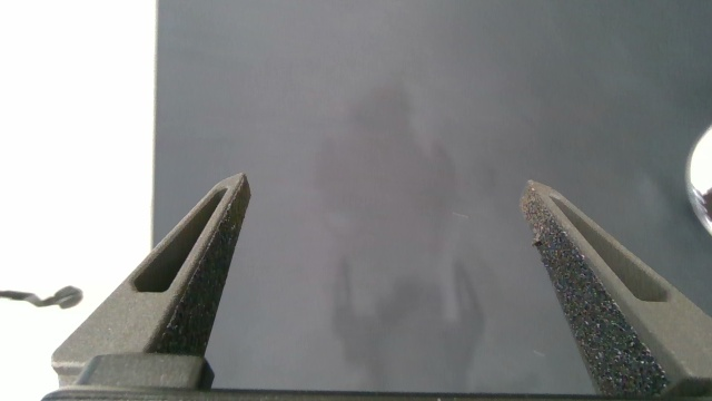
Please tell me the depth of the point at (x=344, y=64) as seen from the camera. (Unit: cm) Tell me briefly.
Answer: Looks like 38.2 cm.
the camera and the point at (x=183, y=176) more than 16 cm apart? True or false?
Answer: True.
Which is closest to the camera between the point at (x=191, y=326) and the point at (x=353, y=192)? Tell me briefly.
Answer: The point at (x=191, y=326) is closest.
